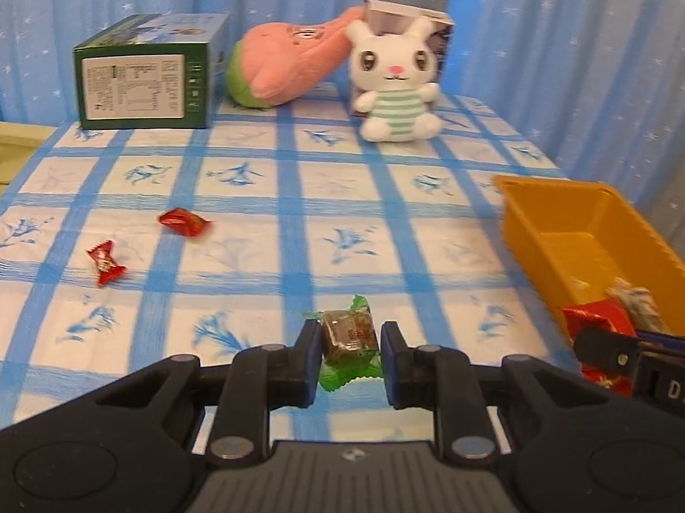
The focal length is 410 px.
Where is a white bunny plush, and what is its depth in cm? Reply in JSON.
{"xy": [392, 69], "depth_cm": 53.6}
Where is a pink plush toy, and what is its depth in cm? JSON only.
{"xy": [276, 61], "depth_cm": 56.5}
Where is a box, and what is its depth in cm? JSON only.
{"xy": [154, 69], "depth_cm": 48.0}
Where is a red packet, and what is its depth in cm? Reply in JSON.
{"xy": [181, 221], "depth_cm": 37.6}
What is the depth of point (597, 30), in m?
0.709
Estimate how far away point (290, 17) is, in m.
0.799
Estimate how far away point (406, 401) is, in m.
0.098
